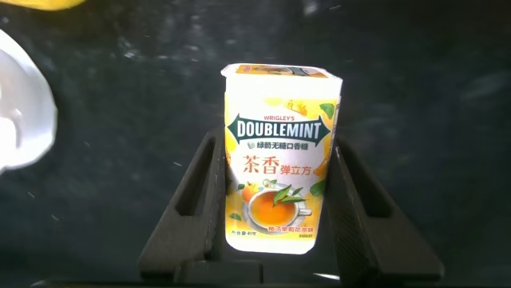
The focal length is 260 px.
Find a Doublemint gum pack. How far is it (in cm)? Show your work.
Position in the image: (283, 98)
Edge pixels: (226, 155), (328, 162)
Span in pixels = √((328 − 226)² + (162 − 155)²) = 102 px
Physical span ≈ 4.5 cm
Distance from the camera = focal length × physical span ÷ span in pixels = 260 × 4.5 ÷ 102 = 11.5 cm
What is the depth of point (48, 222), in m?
0.214
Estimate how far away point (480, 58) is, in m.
0.161
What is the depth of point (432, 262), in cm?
7.5
